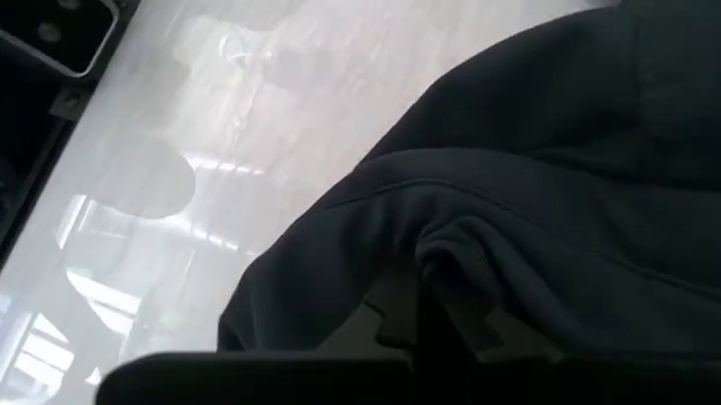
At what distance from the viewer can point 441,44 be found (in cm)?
16.3

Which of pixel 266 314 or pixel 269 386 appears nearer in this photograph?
pixel 269 386

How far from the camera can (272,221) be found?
0.162 metres

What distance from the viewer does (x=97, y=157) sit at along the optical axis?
197 millimetres

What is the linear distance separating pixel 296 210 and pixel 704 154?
0.439 ft

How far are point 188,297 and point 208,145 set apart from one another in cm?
6.6

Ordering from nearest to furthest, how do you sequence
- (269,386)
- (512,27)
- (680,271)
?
(269,386)
(680,271)
(512,27)

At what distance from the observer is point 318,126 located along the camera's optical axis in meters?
0.168

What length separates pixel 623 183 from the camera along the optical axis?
0.381 feet

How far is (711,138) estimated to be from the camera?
108 millimetres

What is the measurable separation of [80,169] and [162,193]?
2.05 inches

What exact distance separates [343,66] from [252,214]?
0.240 feet

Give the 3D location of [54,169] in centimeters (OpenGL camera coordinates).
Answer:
(-15.1, 1.6, -20.2)

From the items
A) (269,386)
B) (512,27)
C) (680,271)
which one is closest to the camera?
(269,386)

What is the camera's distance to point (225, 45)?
0.639 feet

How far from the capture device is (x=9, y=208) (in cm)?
20.4

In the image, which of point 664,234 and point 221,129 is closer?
point 664,234

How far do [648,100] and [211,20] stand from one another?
0.191m

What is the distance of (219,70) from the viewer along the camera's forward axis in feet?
0.627

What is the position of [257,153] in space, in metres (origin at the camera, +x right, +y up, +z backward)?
(-0.043, 0.021, -0.173)

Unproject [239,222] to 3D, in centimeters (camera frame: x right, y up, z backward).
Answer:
(-4.9, -0.8, -16.6)

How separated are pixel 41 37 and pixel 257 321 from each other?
0.167 metres

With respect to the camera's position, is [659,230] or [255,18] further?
[255,18]
